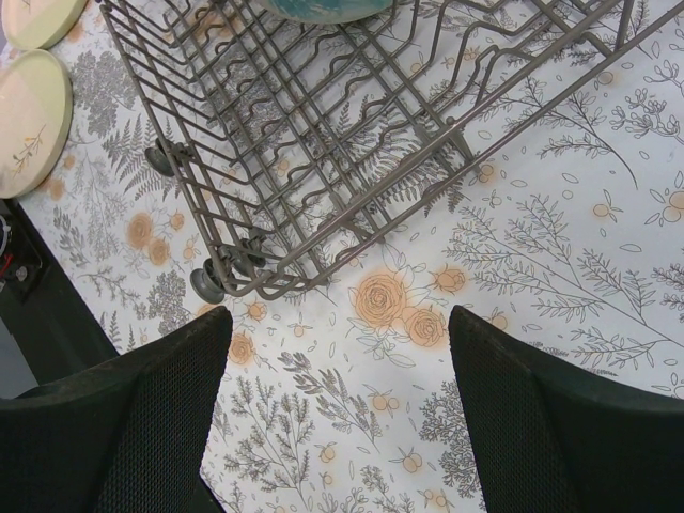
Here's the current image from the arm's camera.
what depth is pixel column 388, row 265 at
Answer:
327 mm
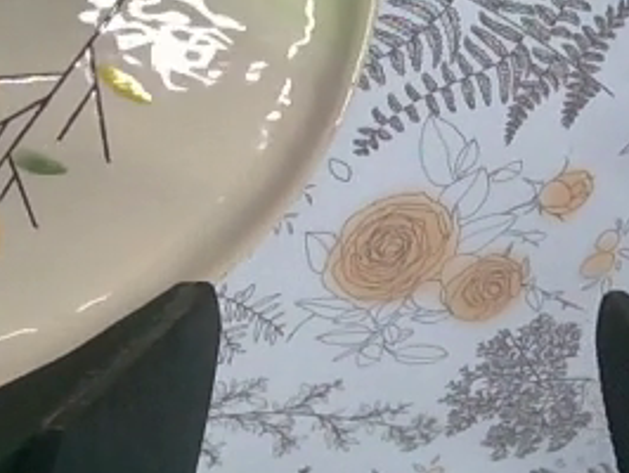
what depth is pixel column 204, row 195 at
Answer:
234 mm
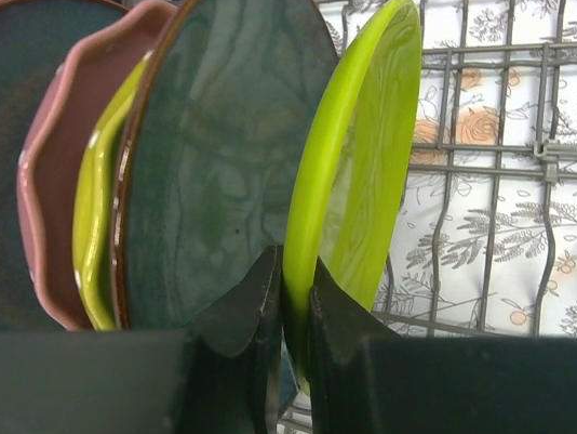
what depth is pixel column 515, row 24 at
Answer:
277 mm
